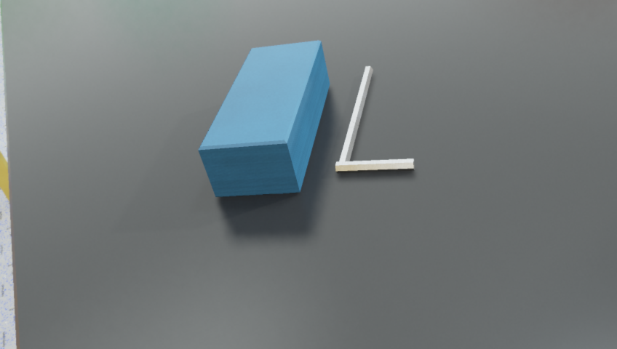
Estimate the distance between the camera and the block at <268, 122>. 22.8 centimeters
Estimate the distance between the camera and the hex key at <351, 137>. 24.5 centimeters
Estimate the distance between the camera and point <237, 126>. 23.0 centimeters
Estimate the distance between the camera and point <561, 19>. 29.8 centimeters
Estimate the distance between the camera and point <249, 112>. 23.7 centimeters
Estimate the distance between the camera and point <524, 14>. 31.1 centimeters
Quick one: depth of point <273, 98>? 24.2 centimeters
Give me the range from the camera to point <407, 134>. 24.6 centimeters
